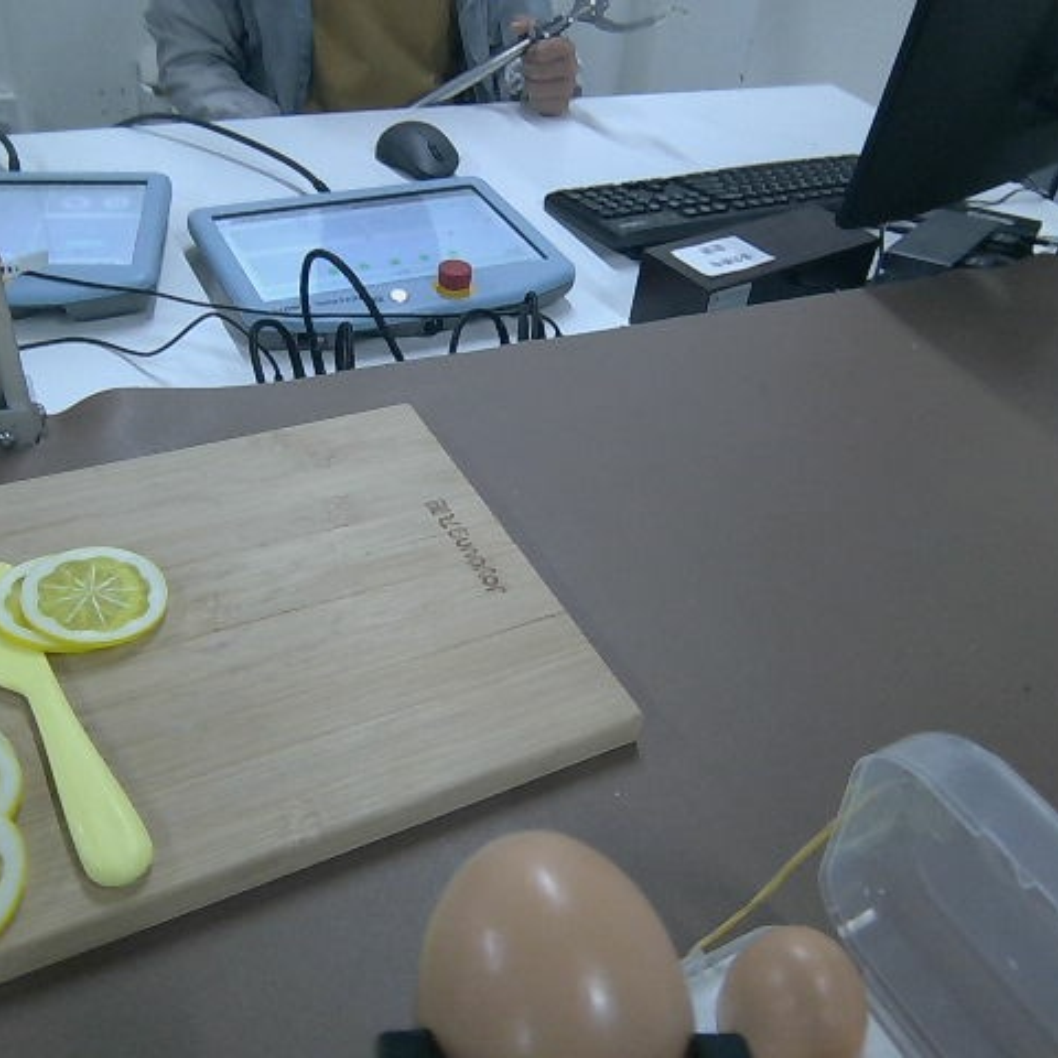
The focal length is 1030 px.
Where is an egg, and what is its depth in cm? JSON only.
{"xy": [545, 953], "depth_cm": 14.5}
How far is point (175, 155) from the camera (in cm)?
110.7
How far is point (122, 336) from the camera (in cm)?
81.9
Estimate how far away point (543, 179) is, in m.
1.142
